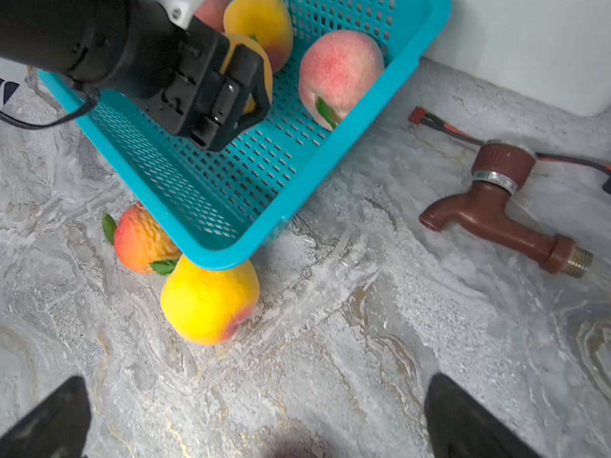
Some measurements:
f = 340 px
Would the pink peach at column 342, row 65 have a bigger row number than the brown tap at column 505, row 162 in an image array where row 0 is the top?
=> no
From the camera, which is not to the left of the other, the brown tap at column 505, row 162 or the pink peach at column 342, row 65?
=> the brown tap
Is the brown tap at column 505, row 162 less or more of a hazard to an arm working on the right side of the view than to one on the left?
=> more
